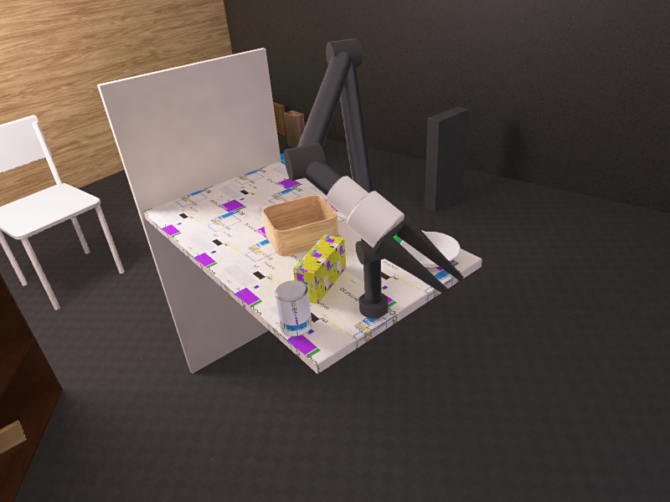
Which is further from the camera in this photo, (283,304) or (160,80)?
(160,80)

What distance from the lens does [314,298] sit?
1.223 meters

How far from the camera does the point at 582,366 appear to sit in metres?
2.034

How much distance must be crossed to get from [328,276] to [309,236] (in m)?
0.198

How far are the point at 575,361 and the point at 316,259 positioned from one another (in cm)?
139.8

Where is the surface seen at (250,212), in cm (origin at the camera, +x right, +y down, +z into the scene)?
(-28.0, -13.0, 165.9)

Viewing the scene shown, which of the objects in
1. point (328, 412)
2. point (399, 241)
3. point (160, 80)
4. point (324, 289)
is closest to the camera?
point (324, 289)

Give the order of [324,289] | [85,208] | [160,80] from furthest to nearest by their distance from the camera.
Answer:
[85,208], [160,80], [324,289]

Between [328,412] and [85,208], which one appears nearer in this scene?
[328,412]

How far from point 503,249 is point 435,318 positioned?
2.349 ft

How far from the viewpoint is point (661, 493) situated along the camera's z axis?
1.578 meters

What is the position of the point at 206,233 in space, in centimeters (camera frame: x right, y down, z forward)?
(-40.2, -5.4, 155.8)

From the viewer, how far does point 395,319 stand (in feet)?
3.902

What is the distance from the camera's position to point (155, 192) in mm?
1721

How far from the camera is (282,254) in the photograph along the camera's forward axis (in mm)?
1419

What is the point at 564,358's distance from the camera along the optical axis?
6.808 ft

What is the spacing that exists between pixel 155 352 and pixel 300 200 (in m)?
1.196

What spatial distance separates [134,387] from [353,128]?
1634 millimetres

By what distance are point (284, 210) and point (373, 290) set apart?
1.674 ft

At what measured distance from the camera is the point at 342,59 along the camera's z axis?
3.077 ft

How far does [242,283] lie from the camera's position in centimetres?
132.6

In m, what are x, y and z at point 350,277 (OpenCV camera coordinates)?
(0.041, 0.070, 1.315)

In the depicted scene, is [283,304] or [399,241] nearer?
[283,304]
